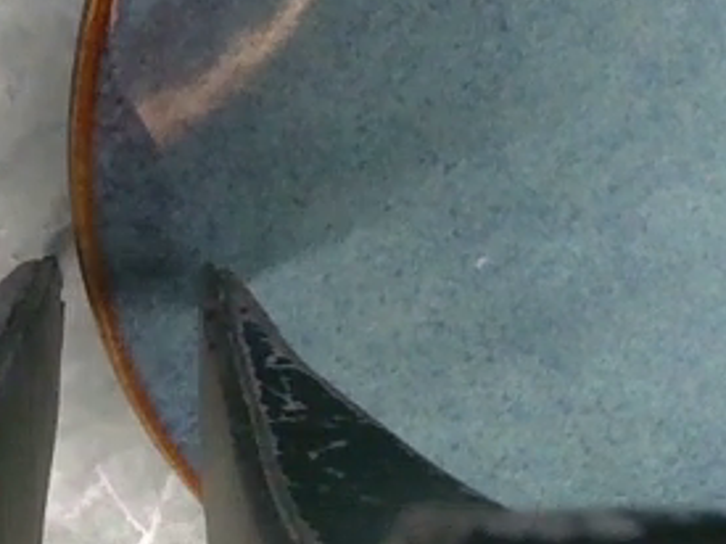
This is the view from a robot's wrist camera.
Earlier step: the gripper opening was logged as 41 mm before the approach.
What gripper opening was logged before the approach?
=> The gripper opening was logged as 41 mm.
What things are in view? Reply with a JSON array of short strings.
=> ["blue speckled dish with a brown rim", "two dark gripper fingers", "pale grey marbled surface"]
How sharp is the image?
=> Somewhat soft and blurry
How far off is the plate at (695, 43) from whoever took this picture? Reply in plain English.
=> The plate at (695, 43) is at a depth of 0.149 meters.
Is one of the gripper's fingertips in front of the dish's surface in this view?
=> Yes, one fingertip is in front of the dish's surface.
Report the depth value at the surface at (656, 85). Reply in plain English.
=> The z-distance from the camera to the surface at (656, 85) is 0.151 meters.
